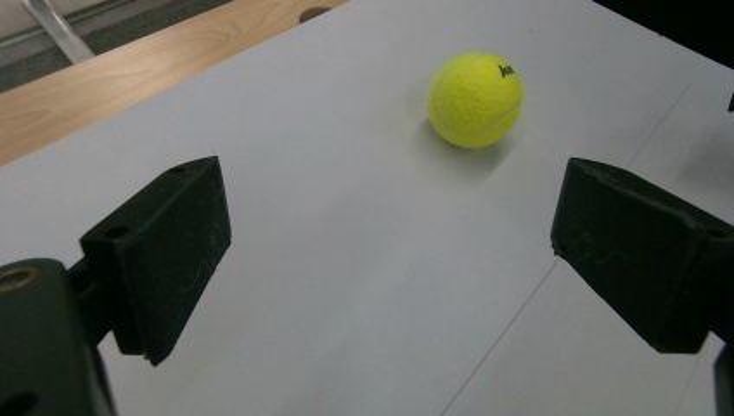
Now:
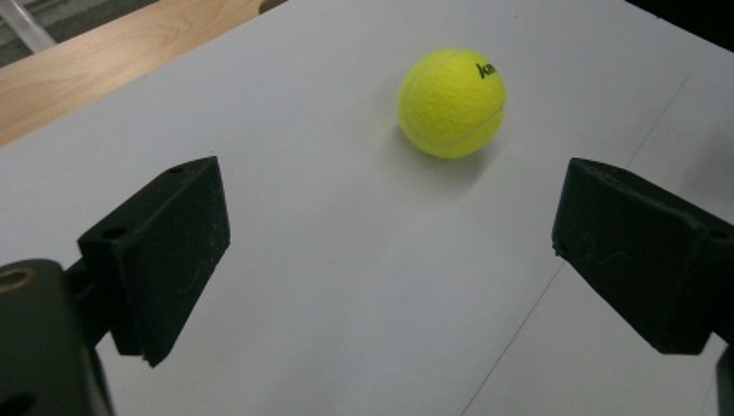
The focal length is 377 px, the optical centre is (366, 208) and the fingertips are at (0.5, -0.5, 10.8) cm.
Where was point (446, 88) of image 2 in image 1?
[472, 85]
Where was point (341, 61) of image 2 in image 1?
[374, 65]
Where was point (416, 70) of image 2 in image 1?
[445, 69]
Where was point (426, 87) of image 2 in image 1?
[454, 83]
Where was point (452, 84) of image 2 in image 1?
[477, 81]
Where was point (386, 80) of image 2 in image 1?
[415, 82]
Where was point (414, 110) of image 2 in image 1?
[443, 103]
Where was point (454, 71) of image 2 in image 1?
[479, 71]
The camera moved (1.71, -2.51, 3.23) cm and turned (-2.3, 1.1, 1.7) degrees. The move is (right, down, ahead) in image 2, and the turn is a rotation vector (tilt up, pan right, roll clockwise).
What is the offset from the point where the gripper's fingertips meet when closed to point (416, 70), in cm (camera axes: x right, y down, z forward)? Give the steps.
Same point in image 1: (445, 69)
Lens distortion: small
Without the rotation = (445, 69) rotated by (2.3, -1.1, -1.7) degrees = (434, 50)
Shift in y = 50 - 70 = -20 px
Pixels from centre = 50 - 208 = -158 px
Depth = (focal length * move down - pixels from centre * move ahead) / shift = (377 * (-2.51) - (-158) * 3.23) / (-20) = (-946.27 - (-510.34)) / (-20) = -435.93 / (-20) = 21.8 cm
Right of the camera = (x - centre x) * depth / focal length = (416 - 366) * 21.8 / 377 = 2.9 cm
Down from the camera = (y - centre y) * depth / focal length = (70 - 208) * 21.8 / 377 = -8.0 cm
From the fingertips = (right, down, depth) - fingertips = (2.9, -8.0, 21.8) - (0.5, -0.5, 10.8) = (2.4, -7.5, 11.0) cm
Is that point where the fingertips would close? no
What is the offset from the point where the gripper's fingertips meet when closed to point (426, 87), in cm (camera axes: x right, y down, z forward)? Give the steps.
Same point in image 1: (454, 83)
Lens distortion: small
Without the rotation = (454, 83) rotated by (2.3, -1.1, -1.7) degrees = (444, 64)
Shift in y = 64 - 87 = -23 px
Pixels from centre = 64 - 208 = -144 px
Depth = (focal length * move down - pixels from centre * move ahead) / shift = (377 * (-2.51) - (-144) * 3.23) / (-23) = (-946.27 - (-465.12)) / (-23) = -481.15 / (-23) = 20.9 cm
Right of the camera = (x - centre x) * depth / focal length = (426 - 366) * 20.9 / 377 = 3.3 cm
Down from the camera = (y - centre y) * depth / focal length = (87 - 208) * 20.9 / 377 = -6.7 cm
From the fingertips = (right, down, depth) - fingertips = (3.3, -6.7, 20.9) - (0.5, -0.5, 10.8) = (2.8, -6.2, 10.1) cm
Is that point where the fingertips would close? no
